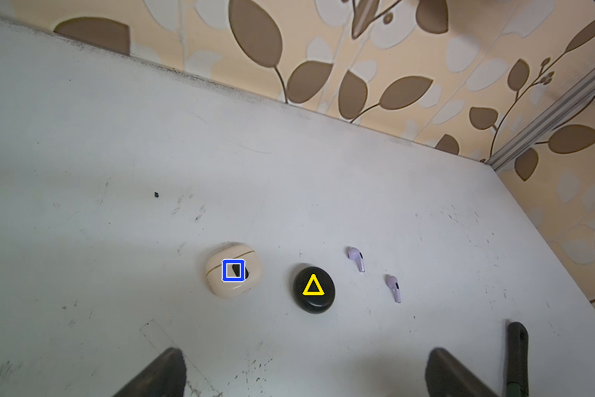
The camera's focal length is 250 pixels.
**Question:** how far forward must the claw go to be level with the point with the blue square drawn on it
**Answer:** 14 cm.

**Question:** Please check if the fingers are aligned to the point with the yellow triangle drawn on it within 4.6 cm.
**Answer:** No.

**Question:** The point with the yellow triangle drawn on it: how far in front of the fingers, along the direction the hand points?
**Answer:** 16 cm.

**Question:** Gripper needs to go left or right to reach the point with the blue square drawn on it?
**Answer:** Left.

